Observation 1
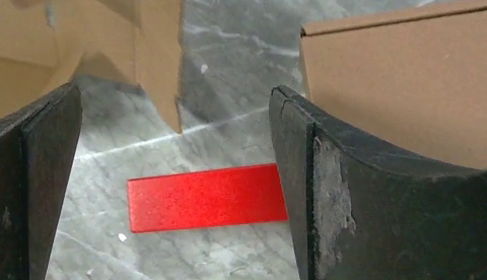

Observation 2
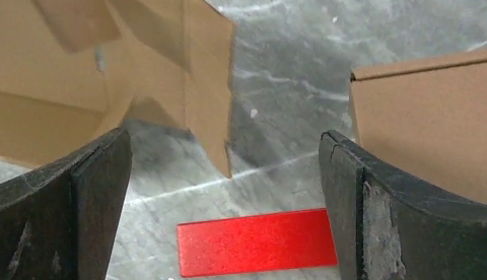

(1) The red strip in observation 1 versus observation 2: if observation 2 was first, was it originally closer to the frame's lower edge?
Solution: Yes
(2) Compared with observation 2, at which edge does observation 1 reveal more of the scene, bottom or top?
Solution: Bottom
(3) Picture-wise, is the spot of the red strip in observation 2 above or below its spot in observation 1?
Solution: Below
